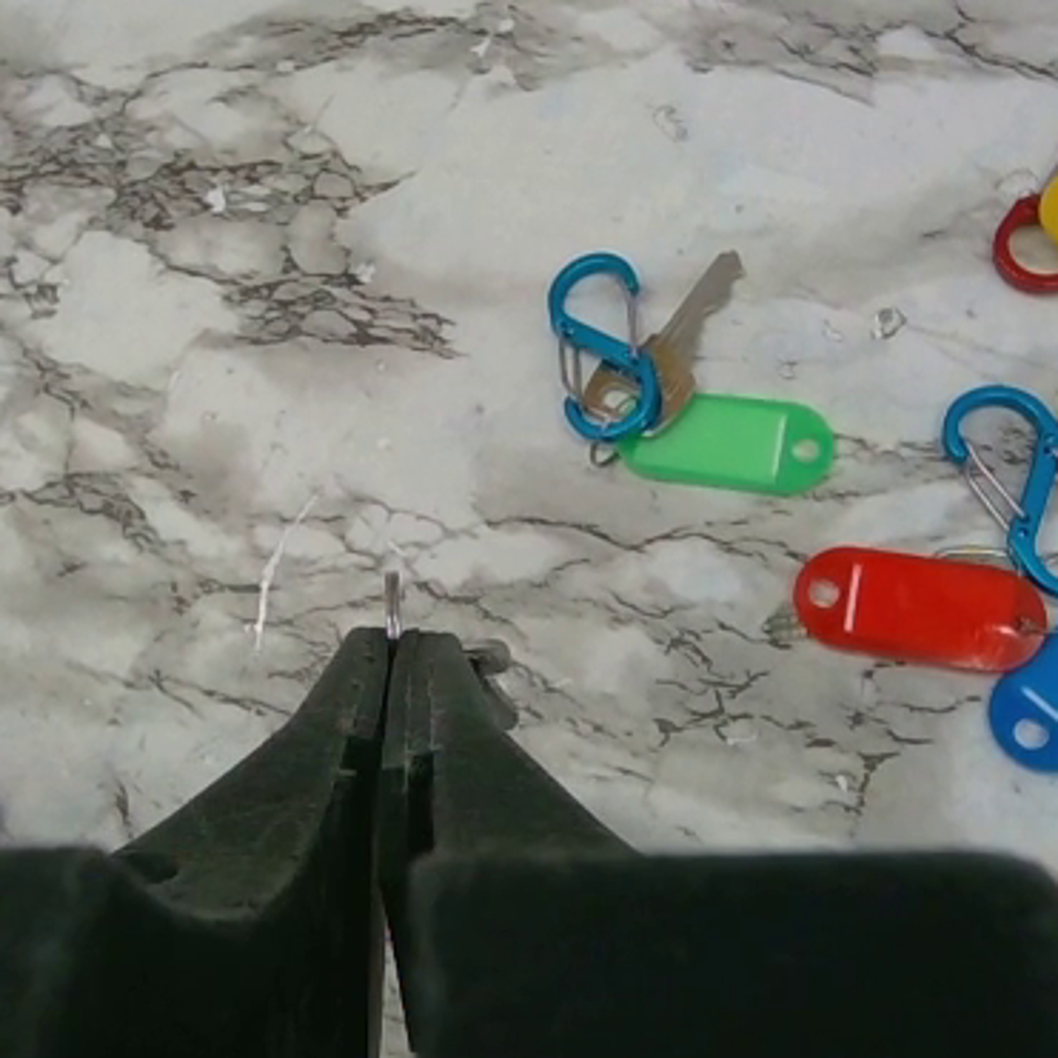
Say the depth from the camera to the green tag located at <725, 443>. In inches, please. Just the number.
10.0
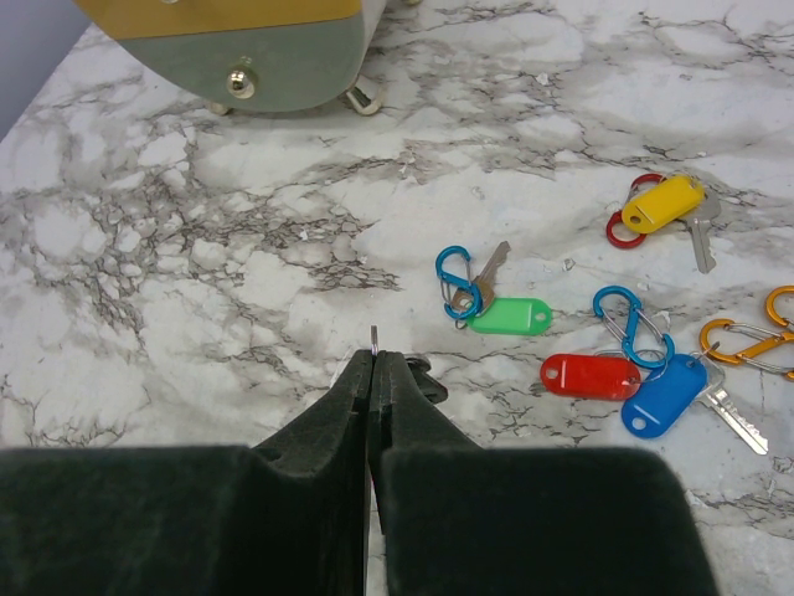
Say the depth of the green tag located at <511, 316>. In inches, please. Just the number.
11.0
